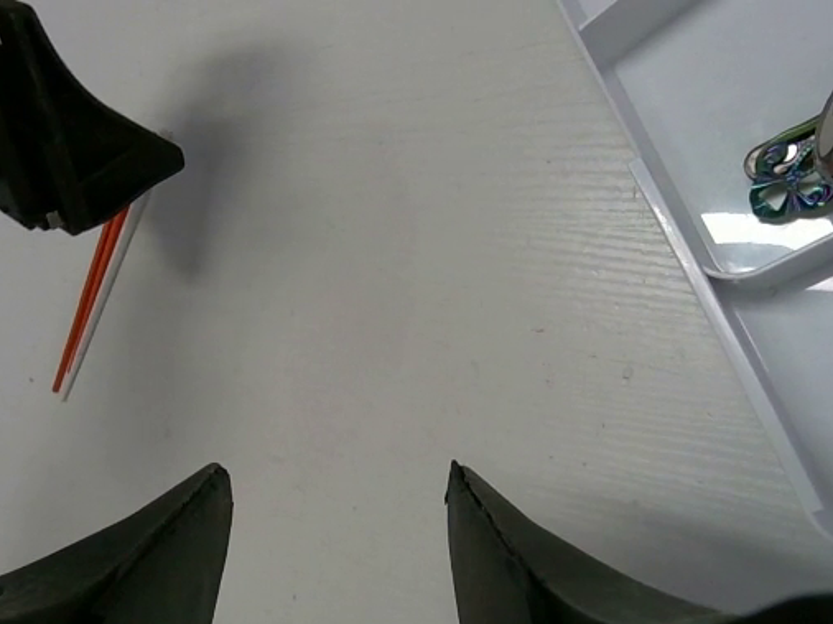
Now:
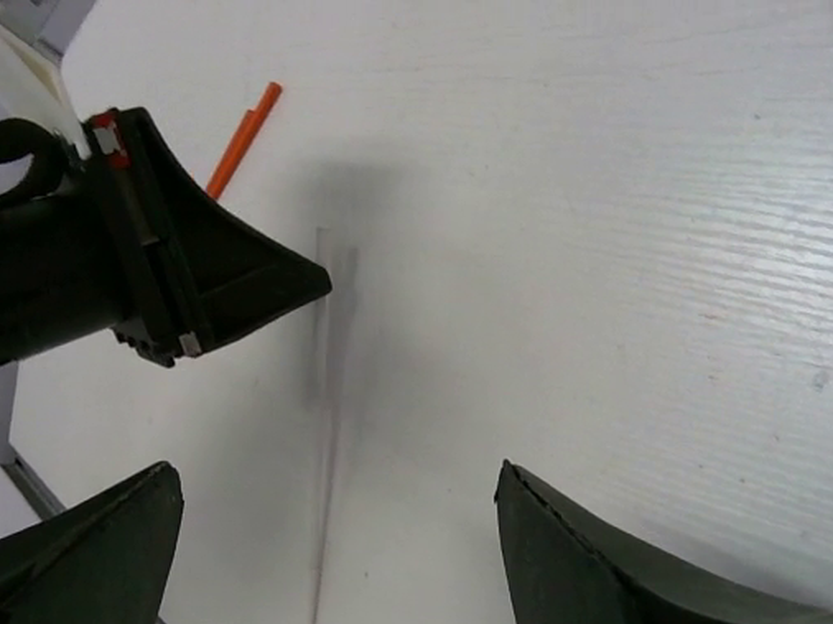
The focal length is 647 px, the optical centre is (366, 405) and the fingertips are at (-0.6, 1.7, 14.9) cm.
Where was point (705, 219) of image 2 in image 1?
[524, 249]
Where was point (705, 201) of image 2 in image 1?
[522, 234]
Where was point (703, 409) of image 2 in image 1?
[546, 408]
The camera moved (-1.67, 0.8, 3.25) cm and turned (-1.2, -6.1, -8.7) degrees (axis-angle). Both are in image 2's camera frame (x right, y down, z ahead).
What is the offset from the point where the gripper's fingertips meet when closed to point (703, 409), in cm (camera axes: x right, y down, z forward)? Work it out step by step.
Match in image 1: (546, 408)
Lens distortion: small
Corrected for the turn = (546, 408) rotated by (1.2, 6.1, 8.7) degrees = (621, 428)
Parallax in x = 621 − 703 = -82 px
Pixels from centre = 621 − 366 = 255 px
Depth = (focal length × move right − pixels from centre × move ahead) ÷ parallax = (647 × (-1.67) − 255 × 3.25) ÷ (-82) = (-1080.49 − 828.75) ÷ (-82) = -1909.24 ÷ (-82) = 23.3 cm
Right of the camera ≈ 12.3 cm
Down from the camera ≈ 0.1 cm
From the fingertips = (right, down, depth) − fingertips = (12.3, 0.1, 23.3) − (-0.6, 1.7, 14.9) = (12.9, -1.6, 8.4) cm
Between the fingers? no
